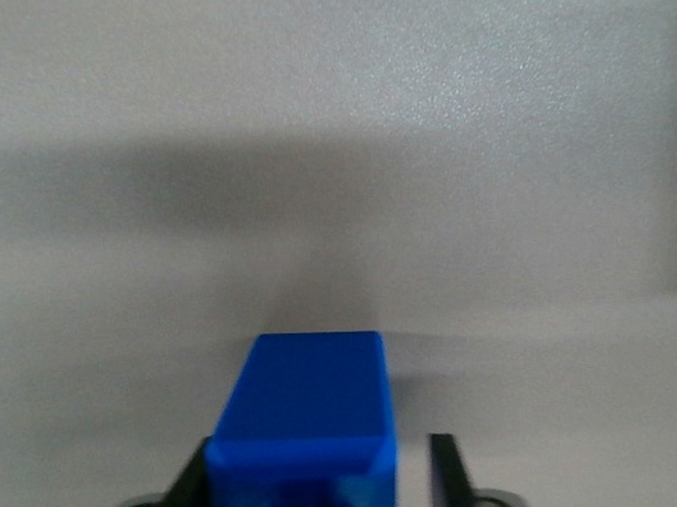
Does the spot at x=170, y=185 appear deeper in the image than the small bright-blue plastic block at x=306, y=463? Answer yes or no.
Yes
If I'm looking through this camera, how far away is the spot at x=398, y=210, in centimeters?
About 18 cm.
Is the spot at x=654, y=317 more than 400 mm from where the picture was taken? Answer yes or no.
No
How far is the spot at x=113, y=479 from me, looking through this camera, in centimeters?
Estimated at 20 cm.
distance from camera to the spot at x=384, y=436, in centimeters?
It's about 12 cm away.
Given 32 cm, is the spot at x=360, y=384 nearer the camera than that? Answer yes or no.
Yes
